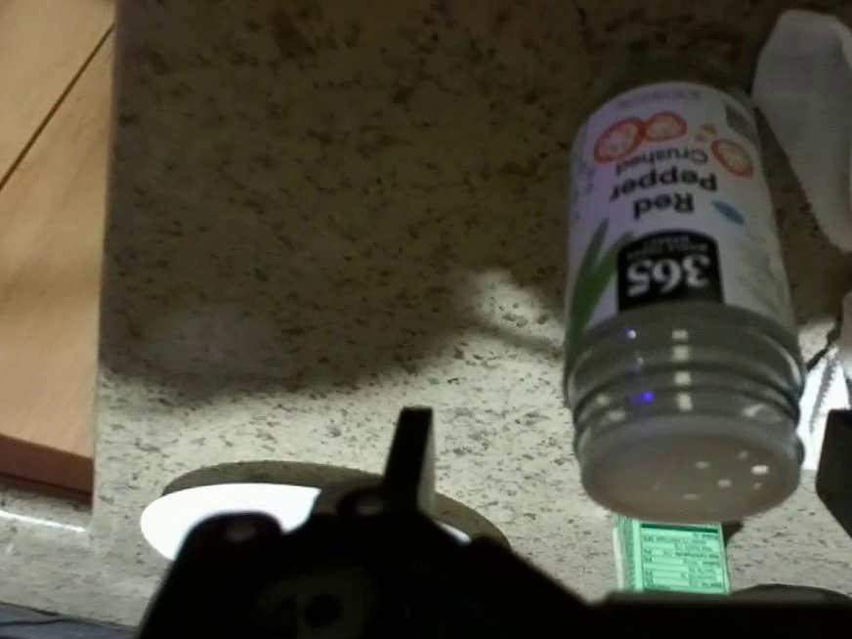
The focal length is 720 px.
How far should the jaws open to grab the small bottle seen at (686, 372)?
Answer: It measures about 4.3 centimeters.
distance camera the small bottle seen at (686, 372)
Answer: 12.6 centimeters from the camera.
